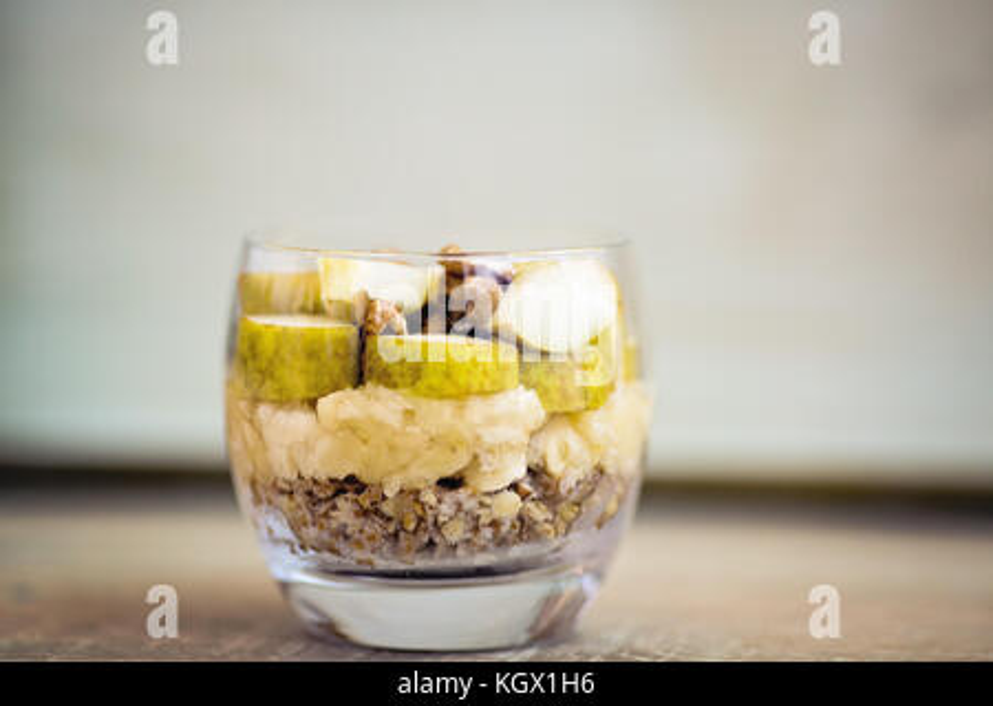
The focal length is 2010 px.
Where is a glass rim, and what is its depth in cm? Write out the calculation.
Location: (424, 254)
Edge pixels: (243, 241), (627, 245)
Apparent span = √((627 - 243)² + (245 - 241)²) = 384 px
True span ≈ 7.9 cm
Depth = focal length × true span / apparent span = 2010 × 7.9 / 384 = 41.4 cm
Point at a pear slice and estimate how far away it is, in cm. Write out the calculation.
Location: (440, 365)
Edge pixels: (365, 360), (517, 369)
Apparent span = √((517 - 365)² + (369 - 360)²) = 152 px
True span ≈ 2.9 cm
Depth = focal length × true span / apparent span = 2010 × 2.9 / 152 = 38.3 cm
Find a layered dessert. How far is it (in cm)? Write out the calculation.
Location: (435, 407)
Edge pixels: (228, 415), (647, 402)
Apparent span = √((647 - 228)² + (415 - 402)²) = 419 px
True span ≈ 8.1 cm
Depth = focal length × true span / apparent span = 2010 × 8.1 / 419 = 38.9 cm
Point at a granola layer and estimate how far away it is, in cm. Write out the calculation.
Location: (435, 515)
Edge pixels: (263, 510), (616, 510)
Apparent span = 616 - 263 = 353 px
True span ≈ 6.8 cm
Depth = focal length × true span / apparent span = 2010 × 6.8 / 353 = 38.7 cm
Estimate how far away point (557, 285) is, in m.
0.392
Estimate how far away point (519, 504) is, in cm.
38.7
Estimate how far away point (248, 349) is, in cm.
40.1
